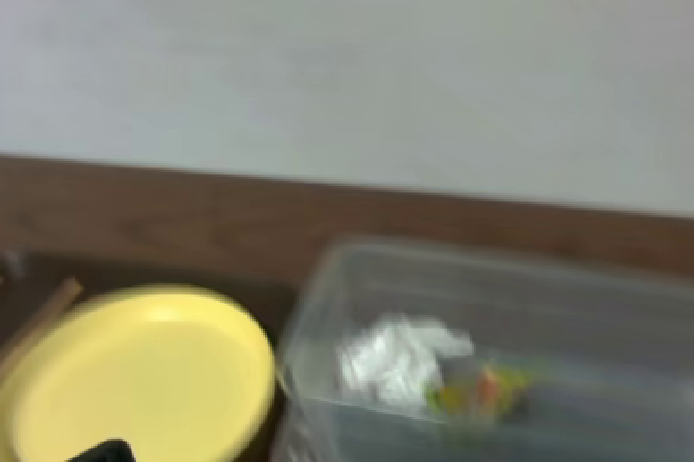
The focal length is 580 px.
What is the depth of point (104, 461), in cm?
8.8
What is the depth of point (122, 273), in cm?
49.6
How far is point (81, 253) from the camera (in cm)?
52.7
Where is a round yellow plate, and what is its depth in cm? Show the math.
Location: (151, 371)
Endpoints: (6, 373), (266, 412)
Apparent span = √((266 − 6)² + (412 − 373)²) = 263 px
Actual span ≈ 18.4 cm
Depth = focal length × actual span ÷ apparent span = 580 × 18.4 ÷ 263 = 40.6 cm
